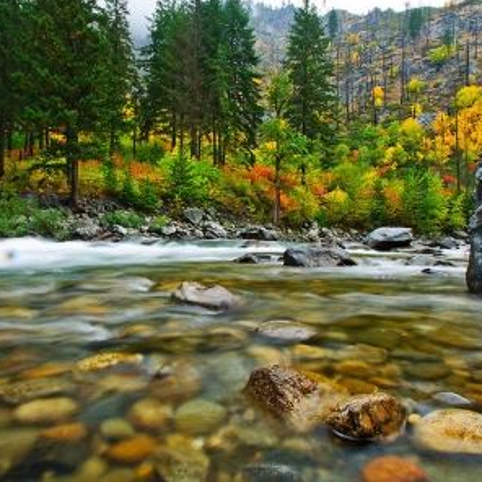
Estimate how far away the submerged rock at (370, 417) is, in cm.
176.5
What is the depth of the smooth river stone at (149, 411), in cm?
194.4
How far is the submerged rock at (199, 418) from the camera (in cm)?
194.3
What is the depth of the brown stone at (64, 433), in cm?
175.6
